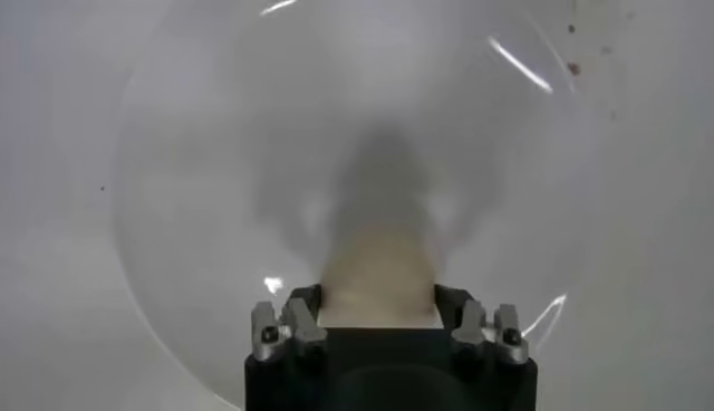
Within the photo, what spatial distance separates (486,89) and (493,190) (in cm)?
6.6

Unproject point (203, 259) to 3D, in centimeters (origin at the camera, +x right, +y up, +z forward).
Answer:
(-10.3, -3.2, 24.0)

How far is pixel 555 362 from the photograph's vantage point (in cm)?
26.3

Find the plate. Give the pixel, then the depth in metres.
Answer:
(224,168), 0.239 metres

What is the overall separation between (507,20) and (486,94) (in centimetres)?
4.6

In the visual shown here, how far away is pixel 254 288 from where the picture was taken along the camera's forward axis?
9.87 inches

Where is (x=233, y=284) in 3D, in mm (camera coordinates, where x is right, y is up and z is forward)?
(-84, -49, 243)

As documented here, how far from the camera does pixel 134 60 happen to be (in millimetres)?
243

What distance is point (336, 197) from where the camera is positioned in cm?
24.6

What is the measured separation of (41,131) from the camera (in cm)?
23.9

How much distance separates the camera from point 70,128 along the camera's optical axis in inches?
9.46

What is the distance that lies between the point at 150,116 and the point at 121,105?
33mm

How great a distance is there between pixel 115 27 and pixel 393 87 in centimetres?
18.7

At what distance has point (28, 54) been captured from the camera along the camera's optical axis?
0.238 m

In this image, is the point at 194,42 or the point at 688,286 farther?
the point at 688,286

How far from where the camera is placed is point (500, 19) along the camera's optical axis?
23.1 cm

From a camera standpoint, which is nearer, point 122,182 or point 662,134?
point 122,182

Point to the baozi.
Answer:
(377,274)
